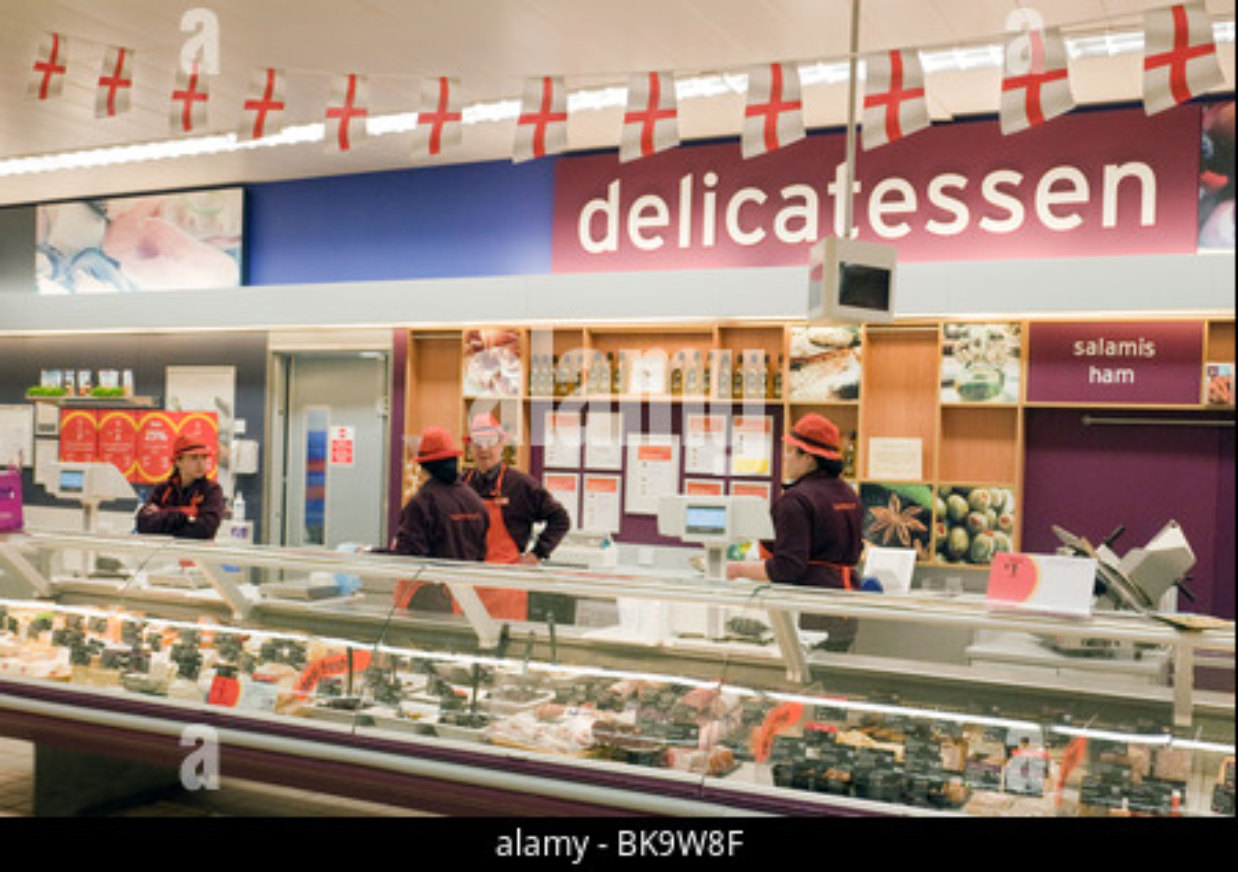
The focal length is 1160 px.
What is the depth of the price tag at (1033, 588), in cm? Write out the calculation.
Edge pixels: (988, 578), (1094, 587)
Physical size ~ 27.0 cm
Size in the image = sqrt((1094 - 988)**2 + (587 - 578)**2) = 106 px
Distance = focal length * physical size / size in the image = 1160 * 27.0 / 106 = 295.5 cm
